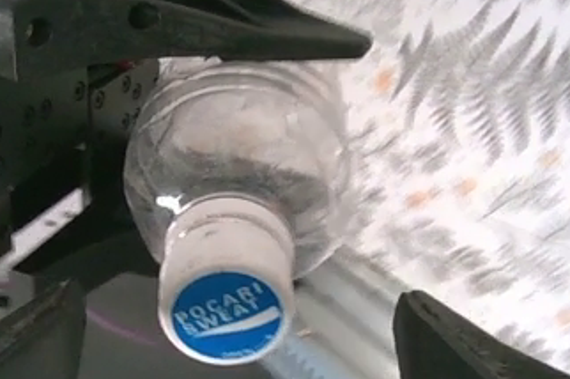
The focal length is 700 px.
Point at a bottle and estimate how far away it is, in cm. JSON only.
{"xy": [236, 162], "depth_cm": 18.2}
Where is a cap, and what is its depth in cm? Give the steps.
Location: (229, 248)
Endpoints: (226, 197), (226, 363)
Apparent size = 363 − 197 = 166 px
Actual size ≈ 3.8 cm
Depth = focal length × actual size / apparent size = 700 × 3.8 / 166 = 16.0 cm
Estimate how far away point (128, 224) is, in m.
0.233
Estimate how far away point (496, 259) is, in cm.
46.5
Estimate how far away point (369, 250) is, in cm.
54.3
